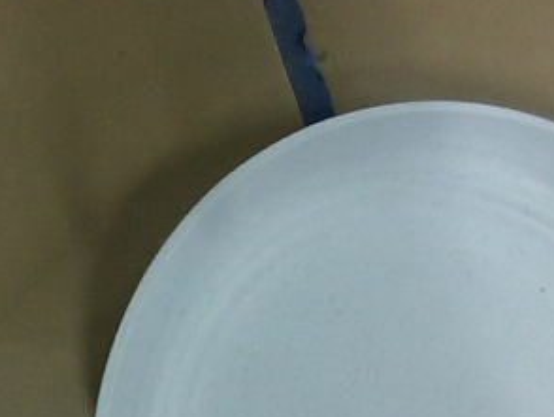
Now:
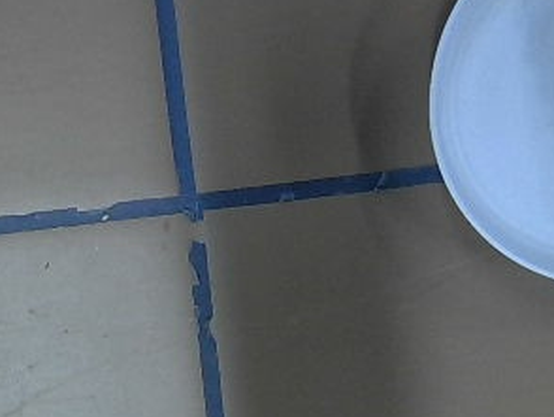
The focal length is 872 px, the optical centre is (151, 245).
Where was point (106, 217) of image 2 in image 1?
out of view
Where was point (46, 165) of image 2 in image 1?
out of view
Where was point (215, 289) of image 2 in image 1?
out of view
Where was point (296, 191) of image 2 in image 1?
out of view
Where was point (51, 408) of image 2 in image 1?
out of view
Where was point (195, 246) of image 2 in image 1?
out of view
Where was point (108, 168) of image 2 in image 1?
out of view
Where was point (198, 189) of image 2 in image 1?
out of view
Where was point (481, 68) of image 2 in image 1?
out of view
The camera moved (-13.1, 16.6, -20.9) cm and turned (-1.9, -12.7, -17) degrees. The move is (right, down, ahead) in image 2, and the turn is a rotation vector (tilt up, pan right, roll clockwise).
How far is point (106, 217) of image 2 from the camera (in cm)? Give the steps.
In image 1: out of view, so can't triangulate
Depth ≈ 48.7 cm
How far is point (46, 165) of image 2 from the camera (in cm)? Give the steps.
In image 1: out of view, so can't triangulate
Depth ≈ 48.3 cm
